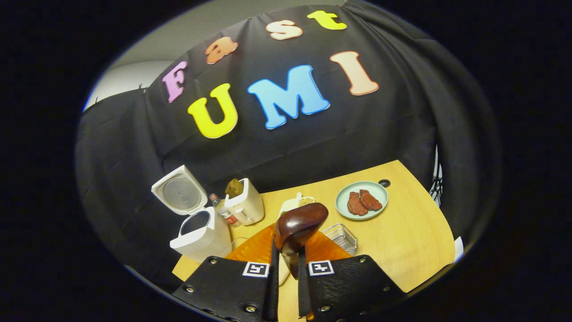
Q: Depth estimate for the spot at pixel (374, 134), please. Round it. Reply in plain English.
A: I'd estimate 64 centimeters.
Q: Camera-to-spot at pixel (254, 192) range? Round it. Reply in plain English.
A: The spot at pixel (254, 192) sits about 69 centimeters away.
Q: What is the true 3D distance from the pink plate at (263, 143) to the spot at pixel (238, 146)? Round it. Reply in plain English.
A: I don't see a pink plate.
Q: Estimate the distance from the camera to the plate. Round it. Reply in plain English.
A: 46 centimeters from the camera.
